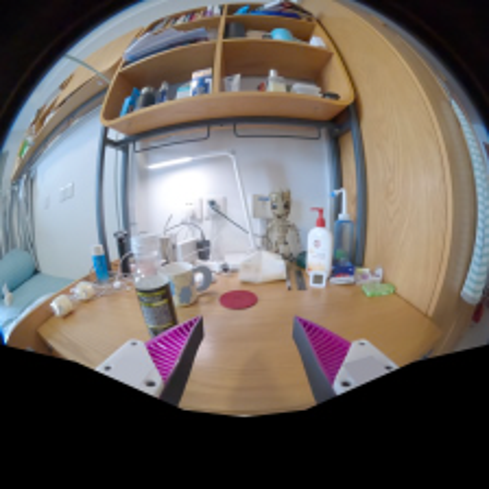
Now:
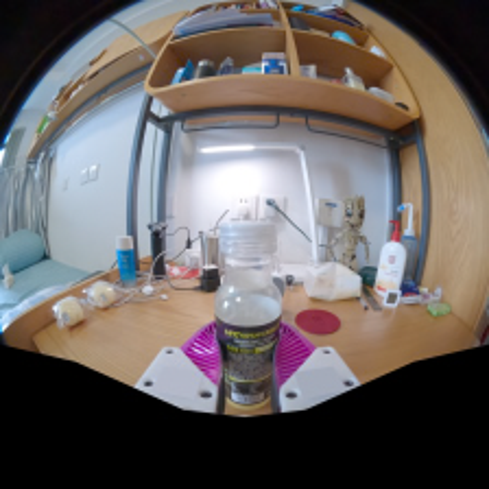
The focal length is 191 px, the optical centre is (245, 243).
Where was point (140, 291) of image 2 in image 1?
[112, 286]
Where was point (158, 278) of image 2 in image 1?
[125, 275]
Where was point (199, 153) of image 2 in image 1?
[152, 167]
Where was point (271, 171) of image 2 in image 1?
[211, 175]
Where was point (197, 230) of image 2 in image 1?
[153, 233]
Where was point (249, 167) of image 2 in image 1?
[193, 174]
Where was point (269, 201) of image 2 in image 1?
[211, 202]
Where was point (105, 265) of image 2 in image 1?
[85, 270]
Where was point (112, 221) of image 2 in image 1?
[88, 232]
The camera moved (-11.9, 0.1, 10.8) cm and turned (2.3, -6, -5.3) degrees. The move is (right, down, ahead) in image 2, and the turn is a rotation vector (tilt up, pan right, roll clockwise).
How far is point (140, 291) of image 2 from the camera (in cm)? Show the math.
Same point in image 1: (112, 286)
Lens distortion: too large to triangulate
Depth by eye ≈ 39.6 cm
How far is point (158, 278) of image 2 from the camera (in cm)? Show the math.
Same point in image 1: (125, 275)
Lens distortion: too large to triangulate
Depth by eye ≈ 49.0 cm
